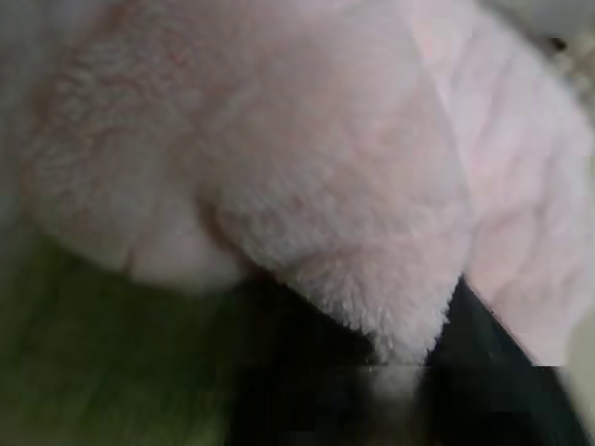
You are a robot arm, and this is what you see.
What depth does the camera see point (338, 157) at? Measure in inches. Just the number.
2.1
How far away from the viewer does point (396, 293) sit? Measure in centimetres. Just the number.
5.7
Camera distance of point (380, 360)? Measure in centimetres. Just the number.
6.0
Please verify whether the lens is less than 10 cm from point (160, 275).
Yes.
